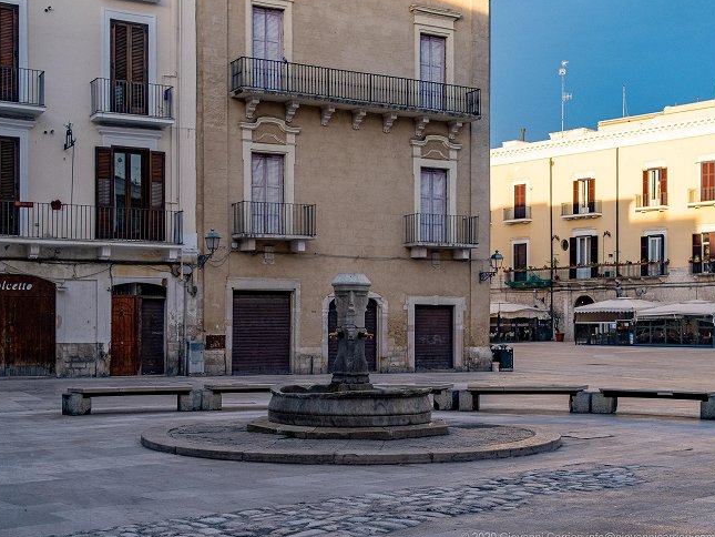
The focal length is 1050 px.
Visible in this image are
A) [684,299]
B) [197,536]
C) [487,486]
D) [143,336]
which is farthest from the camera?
[684,299]

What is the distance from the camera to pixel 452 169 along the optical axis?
32.7 m

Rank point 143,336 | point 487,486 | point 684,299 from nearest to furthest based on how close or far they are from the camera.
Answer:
point 487,486, point 143,336, point 684,299

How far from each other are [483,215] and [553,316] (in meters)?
29.9

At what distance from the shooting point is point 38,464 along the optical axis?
443 inches

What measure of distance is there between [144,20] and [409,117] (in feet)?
27.9

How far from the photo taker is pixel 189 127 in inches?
1106

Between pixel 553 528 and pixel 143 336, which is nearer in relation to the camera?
pixel 553 528

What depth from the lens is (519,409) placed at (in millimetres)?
18297

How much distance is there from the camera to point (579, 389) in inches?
694

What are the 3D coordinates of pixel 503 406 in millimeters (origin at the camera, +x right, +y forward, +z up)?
(2679, 19234, -2527)

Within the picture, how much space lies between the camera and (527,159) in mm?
62743

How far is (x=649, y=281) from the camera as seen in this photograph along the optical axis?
56.2 m

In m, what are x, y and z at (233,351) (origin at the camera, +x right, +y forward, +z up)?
(-3.40, 28.76, -2.26)

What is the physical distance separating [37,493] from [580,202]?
53190 mm

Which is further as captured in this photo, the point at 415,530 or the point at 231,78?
the point at 231,78

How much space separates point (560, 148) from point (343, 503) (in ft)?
177

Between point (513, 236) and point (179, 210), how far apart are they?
1536 inches

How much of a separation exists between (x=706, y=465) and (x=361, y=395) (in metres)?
4.01

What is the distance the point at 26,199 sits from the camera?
2581cm

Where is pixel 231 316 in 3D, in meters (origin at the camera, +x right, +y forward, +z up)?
(-3.45, 28.68, -1.32)

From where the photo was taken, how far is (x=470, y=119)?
32.4m

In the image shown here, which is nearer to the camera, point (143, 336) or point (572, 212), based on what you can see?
point (143, 336)
